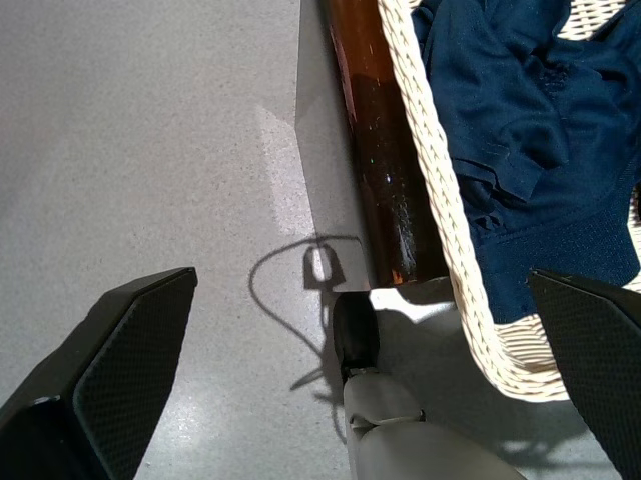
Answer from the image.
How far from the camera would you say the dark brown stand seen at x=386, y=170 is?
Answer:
Maybe 279 mm.
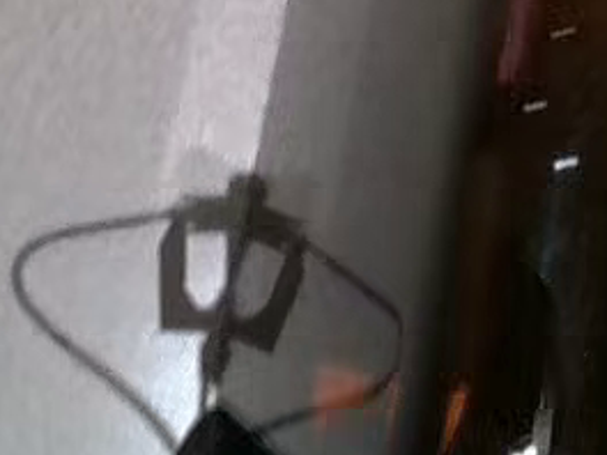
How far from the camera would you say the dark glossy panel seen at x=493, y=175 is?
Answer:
Maybe 224 mm.
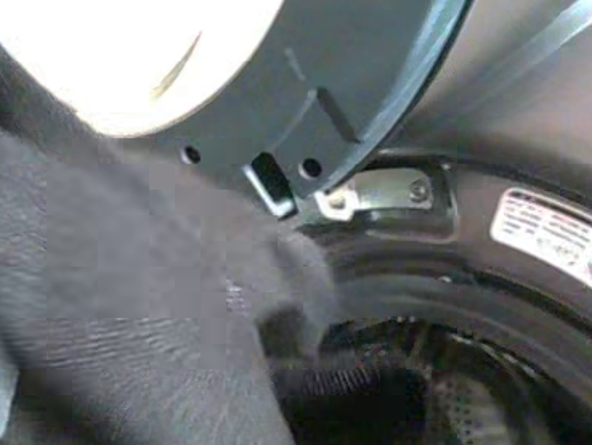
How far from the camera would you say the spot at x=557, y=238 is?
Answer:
Maybe 242 mm.
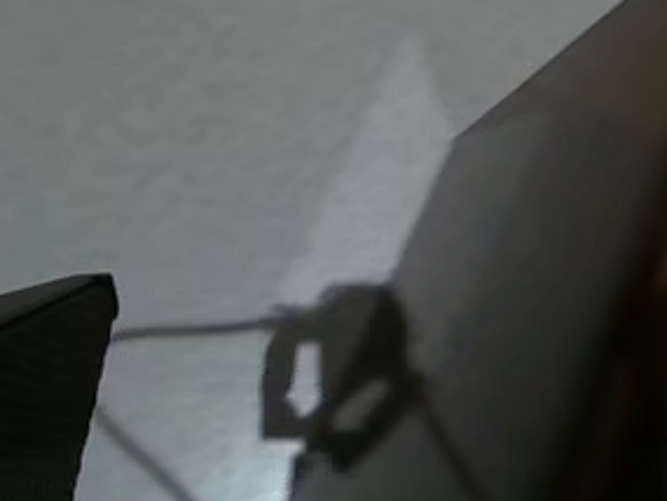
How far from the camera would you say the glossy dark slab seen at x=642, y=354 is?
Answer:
Maybe 223 mm.
